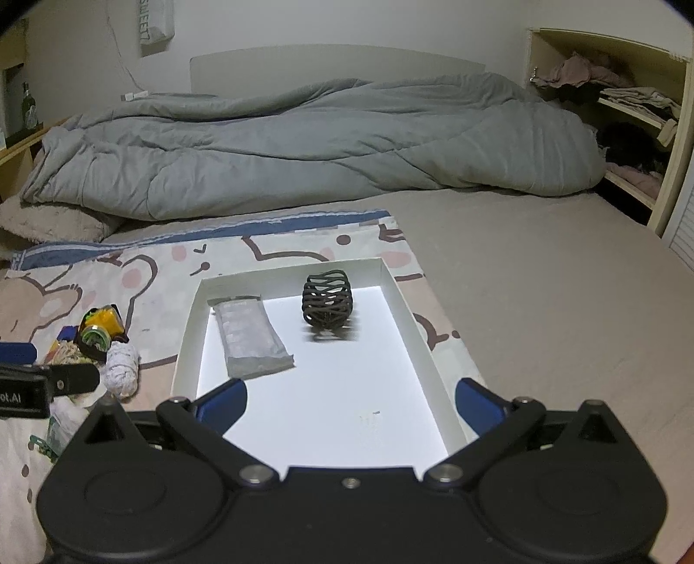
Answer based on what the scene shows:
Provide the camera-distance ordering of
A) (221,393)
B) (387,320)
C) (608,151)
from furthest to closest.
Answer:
(608,151) > (387,320) > (221,393)

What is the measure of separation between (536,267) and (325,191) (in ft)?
1.587

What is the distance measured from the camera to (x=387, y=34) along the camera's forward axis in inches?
35.29

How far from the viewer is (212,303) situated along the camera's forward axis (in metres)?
0.435

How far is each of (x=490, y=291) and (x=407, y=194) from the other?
15.03 inches

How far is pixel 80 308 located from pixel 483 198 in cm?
94.6

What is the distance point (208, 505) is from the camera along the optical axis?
0.043 m

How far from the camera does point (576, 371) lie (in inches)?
14.49

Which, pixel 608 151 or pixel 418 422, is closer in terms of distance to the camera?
pixel 418 422

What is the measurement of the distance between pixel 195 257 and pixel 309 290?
0.813ft

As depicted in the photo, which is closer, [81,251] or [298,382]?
[298,382]

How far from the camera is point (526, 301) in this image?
1.564 feet

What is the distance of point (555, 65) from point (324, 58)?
94.9cm

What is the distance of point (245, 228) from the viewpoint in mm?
596

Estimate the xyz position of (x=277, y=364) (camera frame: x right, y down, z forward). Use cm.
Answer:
(-8.7, 7.2, 35.9)

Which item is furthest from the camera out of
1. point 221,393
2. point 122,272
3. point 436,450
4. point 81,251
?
point 81,251

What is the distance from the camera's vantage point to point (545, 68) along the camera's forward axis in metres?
0.961

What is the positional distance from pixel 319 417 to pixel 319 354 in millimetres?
87

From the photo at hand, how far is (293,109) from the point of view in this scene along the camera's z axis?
0.869 m

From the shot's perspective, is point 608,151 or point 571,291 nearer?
point 571,291

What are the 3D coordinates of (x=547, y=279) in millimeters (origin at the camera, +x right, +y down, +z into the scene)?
(358, -41, 521)

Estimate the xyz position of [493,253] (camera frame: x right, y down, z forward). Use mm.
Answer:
(267, -93, 577)

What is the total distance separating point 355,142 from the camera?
0.704 metres
